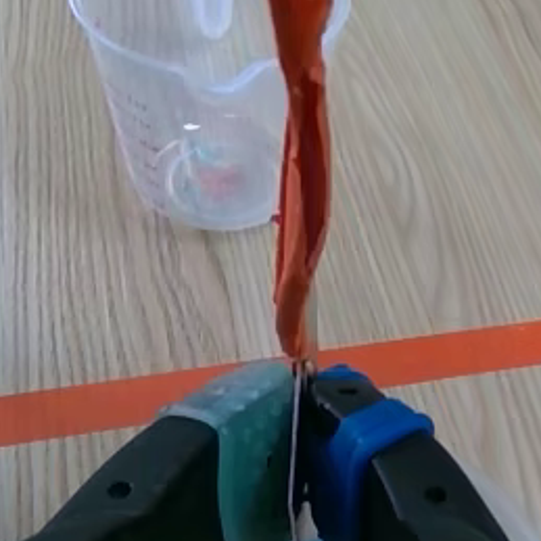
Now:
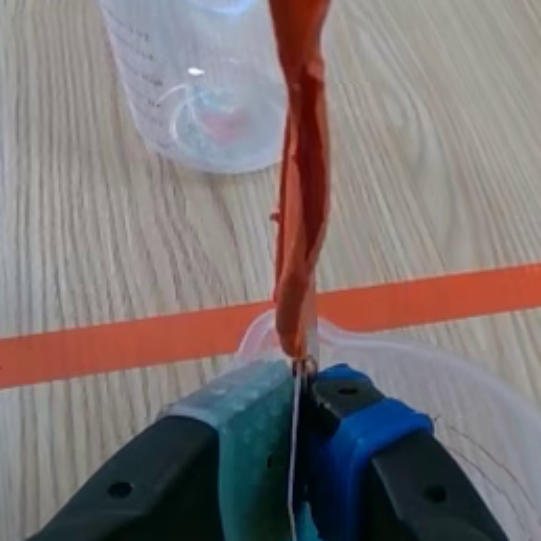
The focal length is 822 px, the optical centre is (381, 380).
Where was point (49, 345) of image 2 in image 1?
[45, 403]
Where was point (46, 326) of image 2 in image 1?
[43, 384]
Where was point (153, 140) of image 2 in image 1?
[150, 199]
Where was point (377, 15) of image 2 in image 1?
[370, 68]
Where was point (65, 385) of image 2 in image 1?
[61, 443]
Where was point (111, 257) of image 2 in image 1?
[107, 314]
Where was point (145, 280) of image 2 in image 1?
[139, 338]
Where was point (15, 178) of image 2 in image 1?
[14, 233]
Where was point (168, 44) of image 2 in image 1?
[164, 115]
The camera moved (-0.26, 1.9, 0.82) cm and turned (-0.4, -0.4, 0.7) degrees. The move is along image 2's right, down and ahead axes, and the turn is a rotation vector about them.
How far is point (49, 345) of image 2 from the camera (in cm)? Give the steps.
Same point in image 1: (45, 403)
Lens distortion: small
Without the rotation = (45, 403) rotated by (0.4, 0.4, -0.7) degrees = (52, 401)
Disparity in y = 401 - 345 = 56 px
Pixels from centre = 401 - 380 = 21 px
Depth = (focal length × move down - pixels from centre × move ahead) / disparity = (822 × 1.9 - 21 × 0.82) / 56 = (1561.8 - 17.22) / 56 = 1544.58 / 56 = 27.6 cm
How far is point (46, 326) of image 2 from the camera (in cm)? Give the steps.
Same point in image 1: (43, 384)
Lens distortion: small
Without the rotation = (43, 384) rotated by (0.4, 0.4, -0.7) degrees = (50, 382)
Disparity in y = 382 - 326 = 56 px
Pixels from centre = 382 - 380 = 2 px
Depth = (focal length × move down - pixels from centre × move ahead) / disparity = (822 × 1.9 - 2 × 0.82) / 56 = (1561.8 - 1.64) / 56 = 1560.16 / 56 = 27.9 cm
